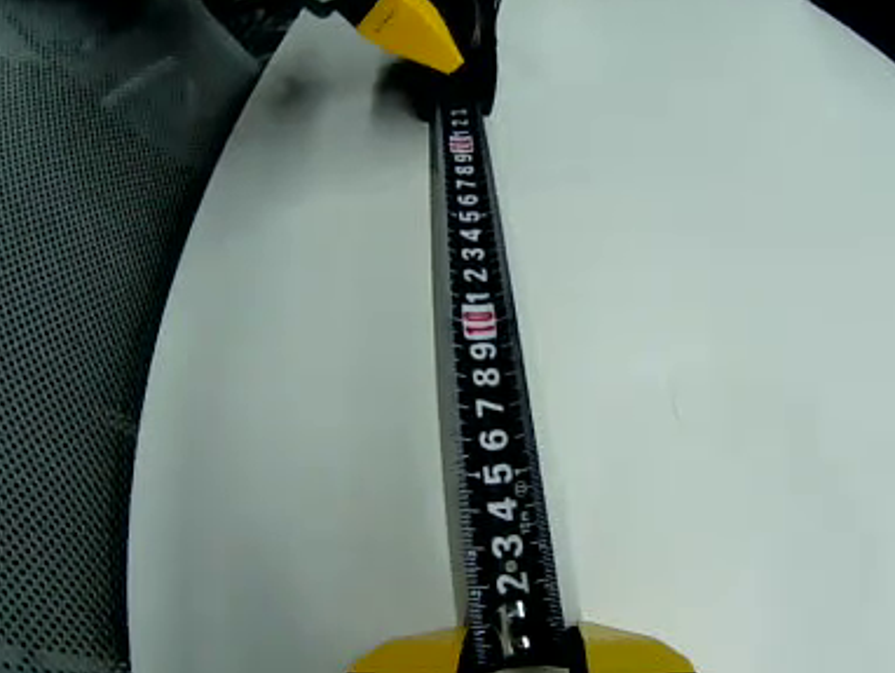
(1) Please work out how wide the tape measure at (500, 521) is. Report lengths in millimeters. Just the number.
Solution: 25
